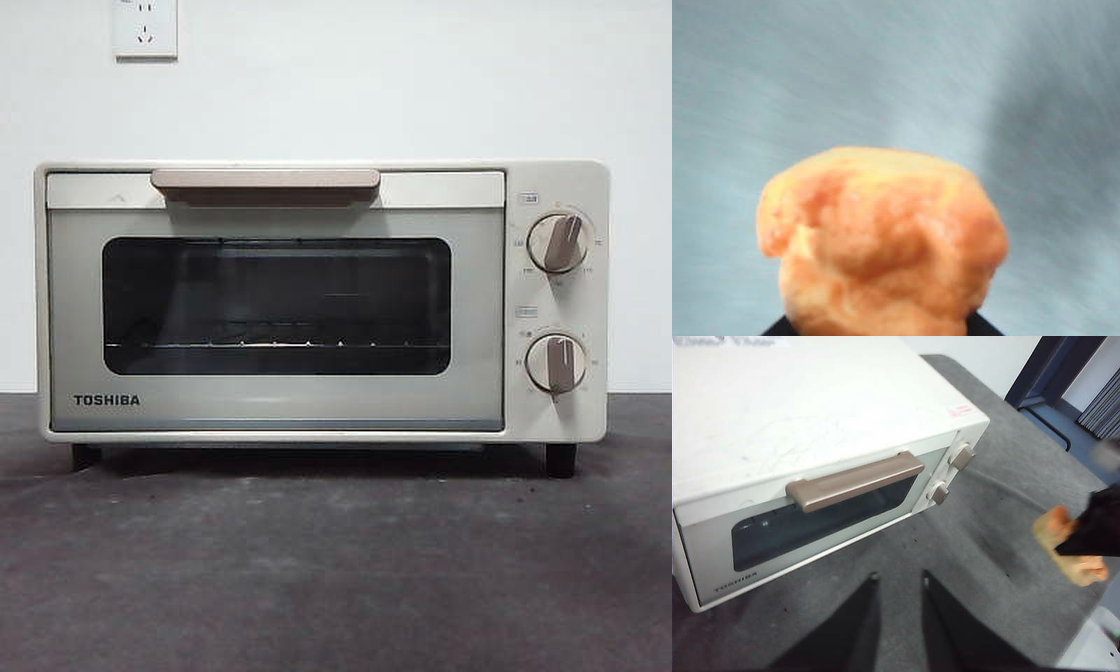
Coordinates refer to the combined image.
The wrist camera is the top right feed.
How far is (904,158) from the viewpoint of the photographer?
99 millimetres

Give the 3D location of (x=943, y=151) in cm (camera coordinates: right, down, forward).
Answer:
(2.5, -0.9, 23.3)

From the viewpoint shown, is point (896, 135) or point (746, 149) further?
point (746, 149)

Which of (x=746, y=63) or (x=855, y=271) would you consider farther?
(x=746, y=63)

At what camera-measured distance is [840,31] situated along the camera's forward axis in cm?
24.6

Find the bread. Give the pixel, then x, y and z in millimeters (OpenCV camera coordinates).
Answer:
(881, 263), at (-3, 17, 77)

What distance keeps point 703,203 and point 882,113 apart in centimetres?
12.3

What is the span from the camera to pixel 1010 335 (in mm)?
223

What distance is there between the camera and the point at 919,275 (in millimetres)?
80

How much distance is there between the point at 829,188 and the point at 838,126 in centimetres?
16.7

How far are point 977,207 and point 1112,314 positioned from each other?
0.17m

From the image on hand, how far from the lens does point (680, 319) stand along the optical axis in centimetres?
26.8

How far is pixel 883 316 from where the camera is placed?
0.248ft

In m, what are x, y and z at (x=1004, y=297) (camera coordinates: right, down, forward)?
(0.055, 0.066, 0.224)

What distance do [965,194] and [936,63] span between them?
0.527 ft

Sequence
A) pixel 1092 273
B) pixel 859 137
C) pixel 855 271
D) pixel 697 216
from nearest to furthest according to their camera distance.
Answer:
1. pixel 855 271
2. pixel 1092 273
3. pixel 859 137
4. pixel 697 216

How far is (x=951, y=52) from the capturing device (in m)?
0.23

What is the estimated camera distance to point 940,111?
0.23m
